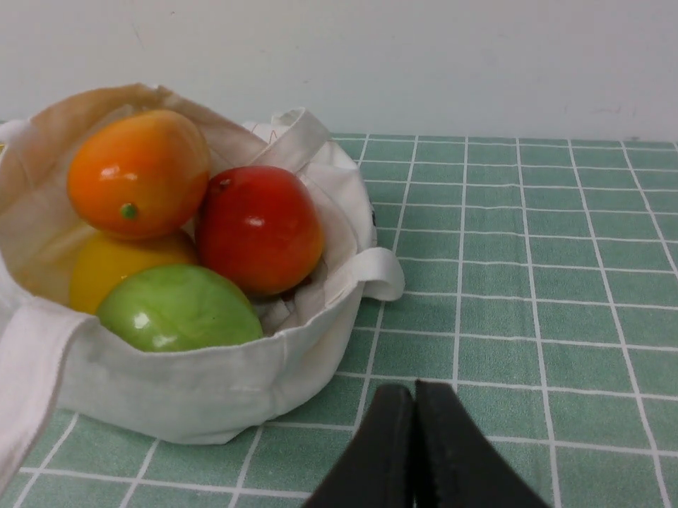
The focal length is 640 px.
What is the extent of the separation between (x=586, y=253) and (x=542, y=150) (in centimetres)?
15.2

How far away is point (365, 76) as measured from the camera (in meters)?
0.544

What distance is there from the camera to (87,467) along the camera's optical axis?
0.295 metres

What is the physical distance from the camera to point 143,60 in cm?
56.0

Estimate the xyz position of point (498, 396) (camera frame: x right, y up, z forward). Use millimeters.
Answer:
(81, -72, 320)

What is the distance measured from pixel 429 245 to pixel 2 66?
0.416m

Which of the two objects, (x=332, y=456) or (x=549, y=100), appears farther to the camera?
(x=549, y=100)

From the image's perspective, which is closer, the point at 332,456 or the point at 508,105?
the point at 332,456

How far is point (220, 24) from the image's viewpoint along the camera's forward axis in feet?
1.746

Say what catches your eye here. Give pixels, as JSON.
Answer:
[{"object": "bag", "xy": [195, 388]}]

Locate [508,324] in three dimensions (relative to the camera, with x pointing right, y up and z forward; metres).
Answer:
(0.098, -0.041, 0.364)

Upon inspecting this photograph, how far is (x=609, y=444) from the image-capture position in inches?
11.60

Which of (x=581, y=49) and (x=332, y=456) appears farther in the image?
(x=581, y=49)

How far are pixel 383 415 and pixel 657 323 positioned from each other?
12.66 inches

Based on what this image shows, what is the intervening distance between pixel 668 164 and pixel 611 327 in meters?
0.233

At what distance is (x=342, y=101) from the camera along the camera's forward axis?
0.561m

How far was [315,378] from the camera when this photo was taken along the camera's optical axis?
31.1 centimetres

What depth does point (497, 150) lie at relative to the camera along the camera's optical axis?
54.0cm
